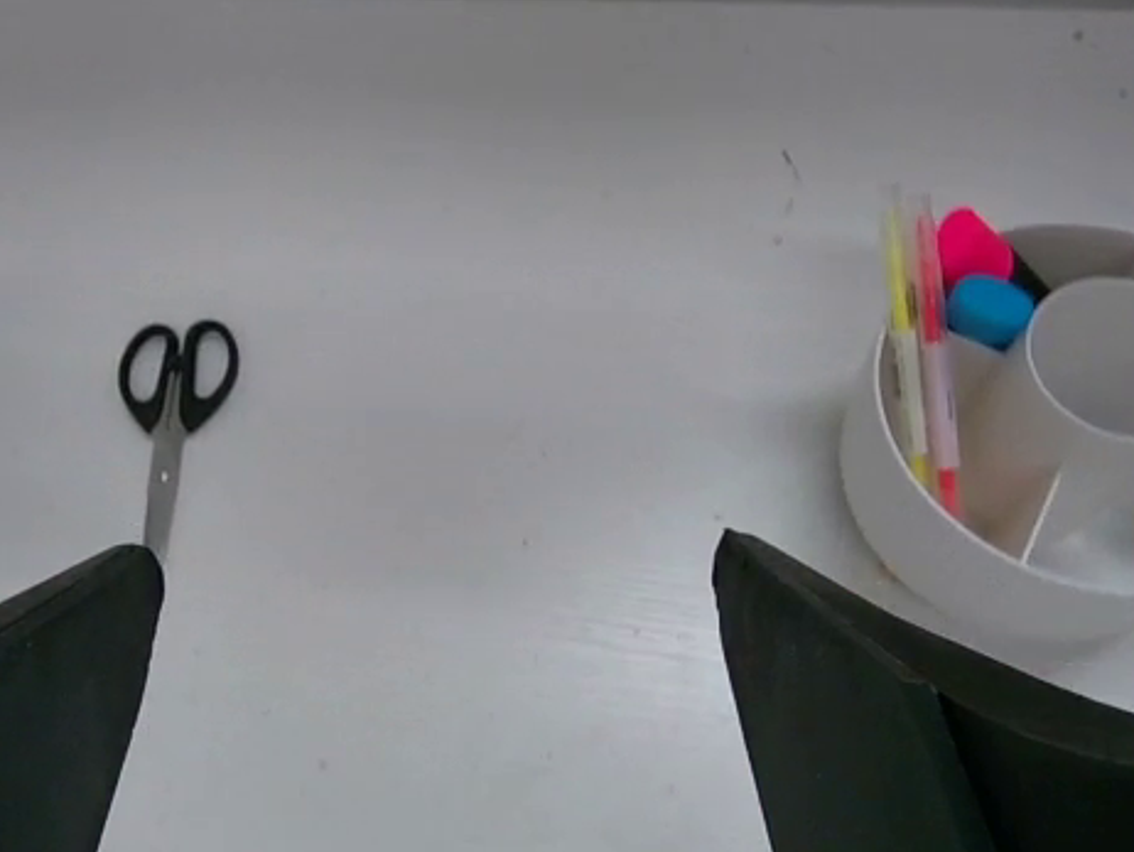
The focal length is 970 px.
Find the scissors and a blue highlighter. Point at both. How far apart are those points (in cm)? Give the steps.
Scissors: pixel (173, 413), depth ≈ 49.5 cm
Blue highlighter: pixel (990, 310), depth ≈ 33.8 cm
Gap in the image plane ≈ 33.6 cm
Depth gap = 49.5 − 33.8 = 15.7 cm
Distance = √(gap in the image plane² + depth gap²) = √(33.6² + 15.7²) = 37.1 cm
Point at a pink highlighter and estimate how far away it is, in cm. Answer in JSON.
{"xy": [973, 249], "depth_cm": 35.2}
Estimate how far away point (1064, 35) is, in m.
0.526
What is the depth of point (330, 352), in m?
0.501
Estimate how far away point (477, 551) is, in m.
0.445
